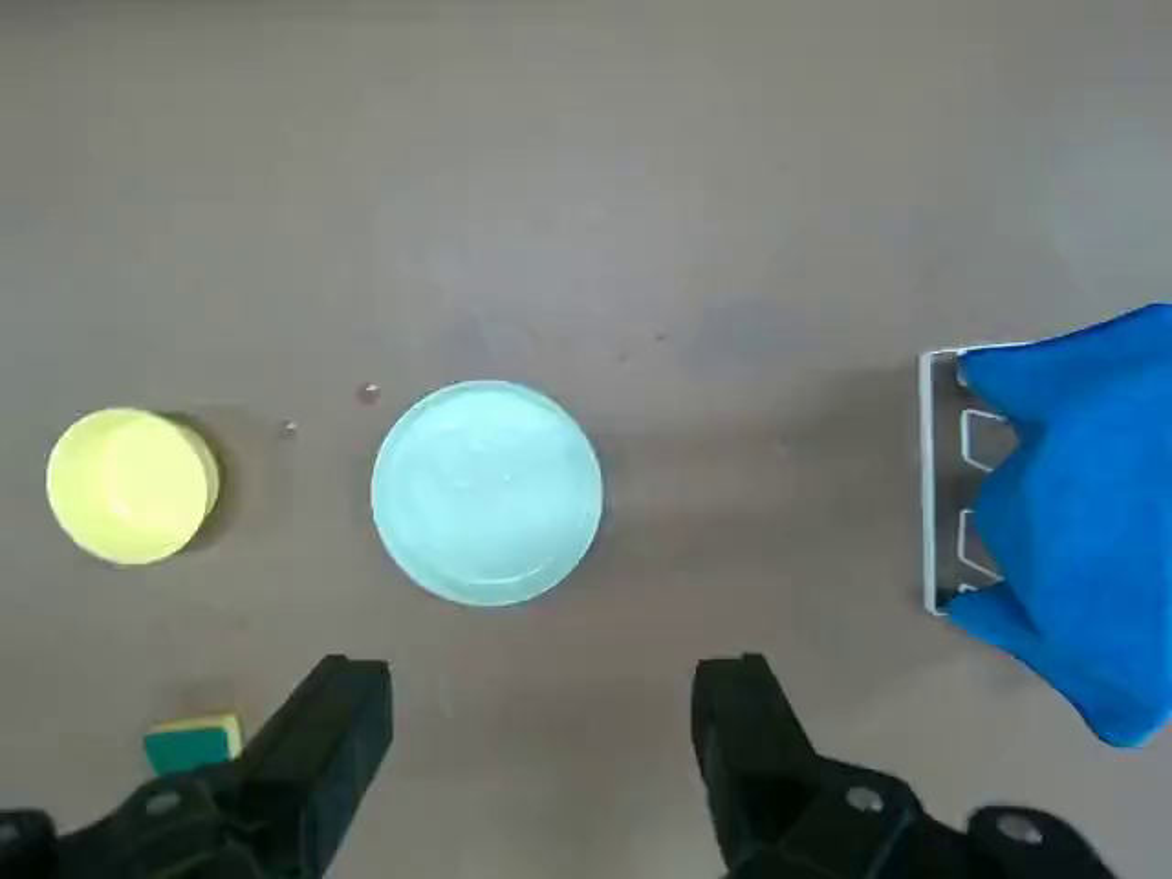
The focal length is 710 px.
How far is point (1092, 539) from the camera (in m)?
0.441
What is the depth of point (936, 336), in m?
0.583
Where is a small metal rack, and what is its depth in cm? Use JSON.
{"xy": [944, 477], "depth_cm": 59.4}
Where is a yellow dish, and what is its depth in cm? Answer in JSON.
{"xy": [129, 484], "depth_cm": 57.0}
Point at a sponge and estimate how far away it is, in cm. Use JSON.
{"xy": [193, 742], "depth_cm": 58.5}
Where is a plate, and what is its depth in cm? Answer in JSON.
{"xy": [489, 491], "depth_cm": 58.4}
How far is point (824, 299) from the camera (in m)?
0.575
